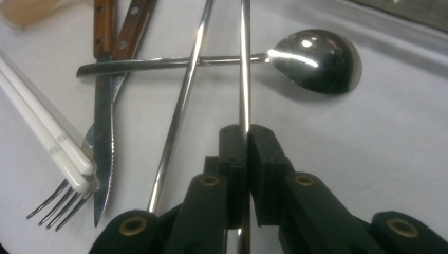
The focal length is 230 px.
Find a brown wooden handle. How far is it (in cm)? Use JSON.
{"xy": [99, 24], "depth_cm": 15.9}
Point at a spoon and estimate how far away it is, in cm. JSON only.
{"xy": [315, 56], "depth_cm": 12.2}
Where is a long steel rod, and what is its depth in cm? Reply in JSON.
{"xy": [185, 89], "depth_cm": 14.4}
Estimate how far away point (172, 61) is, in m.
0.14
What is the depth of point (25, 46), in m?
0.18
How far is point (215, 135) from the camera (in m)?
0.14
